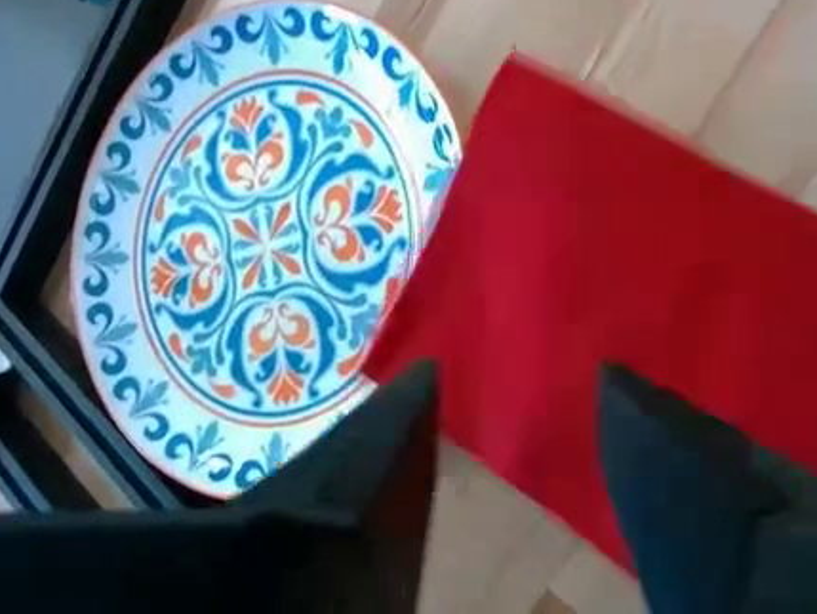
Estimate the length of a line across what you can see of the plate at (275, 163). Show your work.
Physical span ≈ 21.2 cm
Edge pixels: (159, 468), (333, 6)
Span in the image = √((333 - 159)² + (468 - 6)²) = 494 px
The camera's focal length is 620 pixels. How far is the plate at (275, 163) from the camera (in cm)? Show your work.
Distance = focal length · physical span / span in the image = 620 · 21.2 / 494 = 26.6 cm
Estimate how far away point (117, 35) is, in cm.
29.5
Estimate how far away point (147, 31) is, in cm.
29.7
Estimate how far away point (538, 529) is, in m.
0.218
